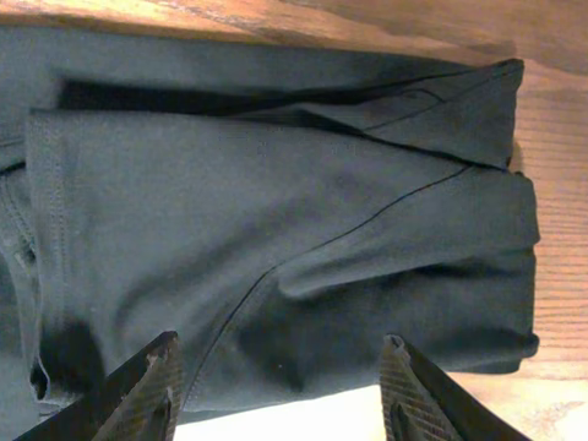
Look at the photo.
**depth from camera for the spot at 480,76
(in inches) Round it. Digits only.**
7

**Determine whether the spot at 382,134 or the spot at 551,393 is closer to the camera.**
spot at 382,134

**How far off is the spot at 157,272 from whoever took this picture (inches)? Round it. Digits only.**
7

